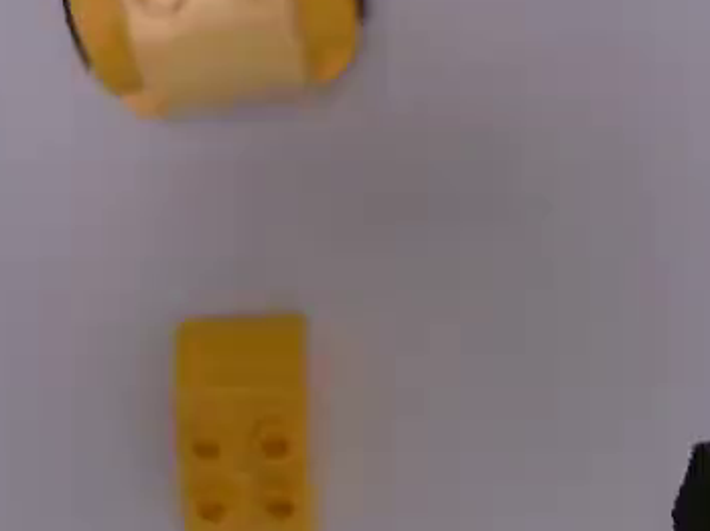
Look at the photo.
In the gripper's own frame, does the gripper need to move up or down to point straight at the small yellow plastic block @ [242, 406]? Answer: In the gripper's frame, the vertical direction toward the small yellow plastic block @ [242, 406] is down.
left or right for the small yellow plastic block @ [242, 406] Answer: For the small yellow plastic block @ [242, 406], it's left.
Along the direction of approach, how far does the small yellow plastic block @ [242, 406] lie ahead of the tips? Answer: Something like 63 mm.
